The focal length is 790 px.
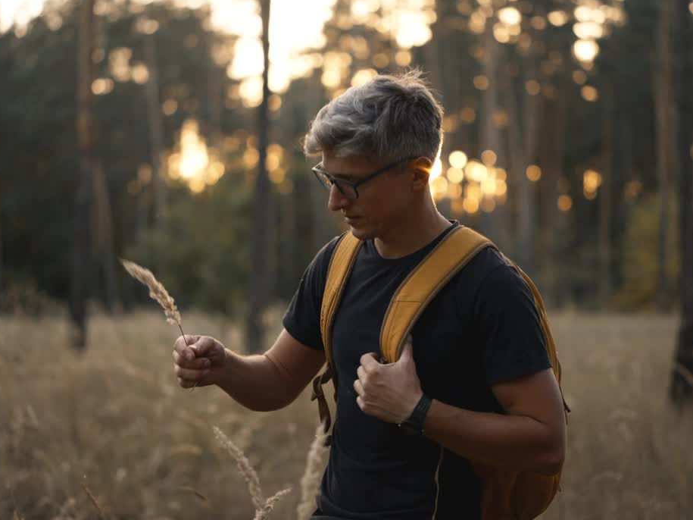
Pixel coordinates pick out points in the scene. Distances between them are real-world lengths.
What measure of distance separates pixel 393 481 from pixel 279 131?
137 feet

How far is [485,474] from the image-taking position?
7.27 feet

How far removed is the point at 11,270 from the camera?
36.0 metres

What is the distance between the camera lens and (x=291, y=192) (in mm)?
43648

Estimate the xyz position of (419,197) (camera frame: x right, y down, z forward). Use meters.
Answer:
(0.21, -0.18, 2.27)

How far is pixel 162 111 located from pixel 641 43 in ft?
73.6

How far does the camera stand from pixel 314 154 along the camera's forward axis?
90.8 inches

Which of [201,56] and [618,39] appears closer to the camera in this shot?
[618,39]

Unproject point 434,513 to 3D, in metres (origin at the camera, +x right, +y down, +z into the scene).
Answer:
(0.23, 0.67, 2.08)

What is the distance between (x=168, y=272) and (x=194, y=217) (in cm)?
134

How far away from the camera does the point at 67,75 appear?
3488 centimetres

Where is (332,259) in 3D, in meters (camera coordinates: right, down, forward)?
(-0.05, 0.00, 2.54)

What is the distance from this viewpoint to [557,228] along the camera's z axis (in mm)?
38820

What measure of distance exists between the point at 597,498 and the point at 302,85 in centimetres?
3983

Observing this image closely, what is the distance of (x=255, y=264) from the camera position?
39.3 feet

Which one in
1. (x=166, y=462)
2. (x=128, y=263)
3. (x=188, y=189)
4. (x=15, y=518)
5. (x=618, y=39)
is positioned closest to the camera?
(x=128, y=263)

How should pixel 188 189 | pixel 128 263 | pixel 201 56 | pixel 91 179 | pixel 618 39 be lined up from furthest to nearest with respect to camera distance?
pixel 201 56 → pixel 618 39 → pixel 188 189 → pixel 91 179 → pixel 128 263

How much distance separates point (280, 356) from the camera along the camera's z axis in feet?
8.84

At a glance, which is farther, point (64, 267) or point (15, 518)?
point (64, 267)

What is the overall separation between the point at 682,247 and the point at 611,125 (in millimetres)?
30998

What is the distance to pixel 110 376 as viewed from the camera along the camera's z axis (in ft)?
29.6

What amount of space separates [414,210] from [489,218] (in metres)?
25.6
